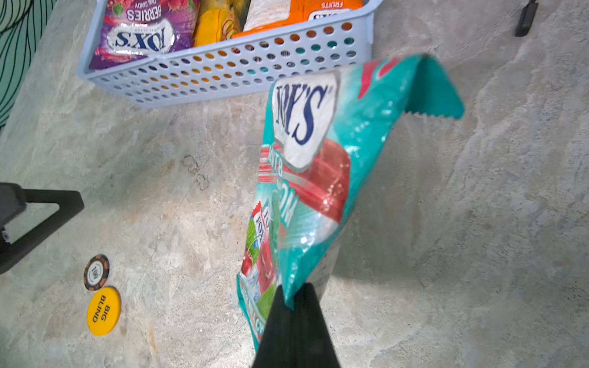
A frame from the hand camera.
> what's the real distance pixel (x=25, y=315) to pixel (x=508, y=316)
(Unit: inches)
21.3
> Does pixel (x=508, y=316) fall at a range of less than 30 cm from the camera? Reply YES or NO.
YES
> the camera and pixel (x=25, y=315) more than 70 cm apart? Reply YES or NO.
NO
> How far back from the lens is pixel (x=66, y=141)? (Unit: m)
0.417
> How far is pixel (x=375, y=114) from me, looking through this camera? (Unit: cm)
7.1
